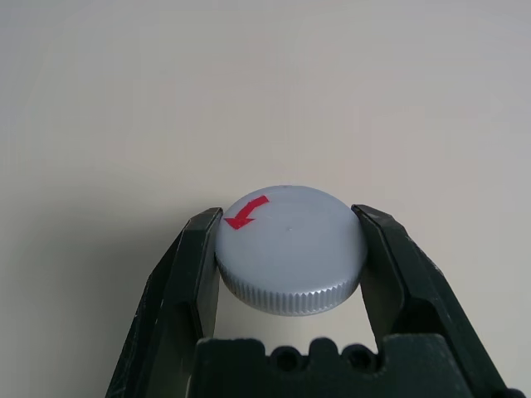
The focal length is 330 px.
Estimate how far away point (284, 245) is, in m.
0.102
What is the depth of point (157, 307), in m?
0.077
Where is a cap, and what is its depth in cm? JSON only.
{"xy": [290, 247], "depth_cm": 10.2}
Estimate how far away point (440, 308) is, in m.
0.073
